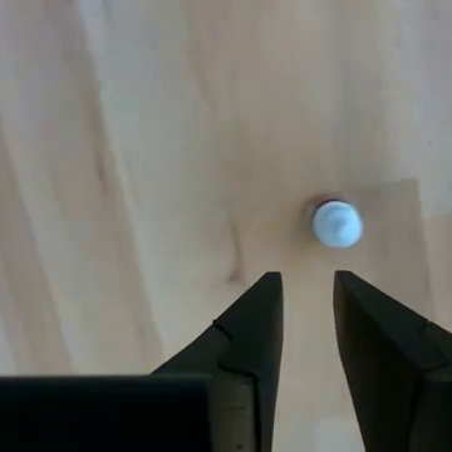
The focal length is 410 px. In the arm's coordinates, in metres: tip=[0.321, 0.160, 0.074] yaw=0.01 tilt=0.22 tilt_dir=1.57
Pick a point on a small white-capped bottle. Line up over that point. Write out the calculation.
Small white-capped bottle: pixel (337, 222)
Where the gripper would land: (299, 239)
Gap right in the picture ≈ 0.013 m
Gap up in the picture ≈ 0.013 m
Picture right, in the arm's axes = (cos(yaw), sin(yaw)) = (cos(0.01), sin(0.01)) = (1.000, 0.010)
Picture up, in the arm's axes = (-sin(yaw), cos(yaw)) = (-0.010, 1.000)
Move = gap right × picture right + gap up × picture up = 0.013 × (1.000, 0.010) + 0.013 × (-0.010, 1.000) = (0.013, 0.013) m
Target = tip + move = (0.321, 0.160) + (0.013, 0.013) = (0.334, 0.173) m
Distance to move = √(0.013² + 0.013²) = 0.018 m
Lined up before moving (within 0.02 m)? 0.018 < 0.02, so yes
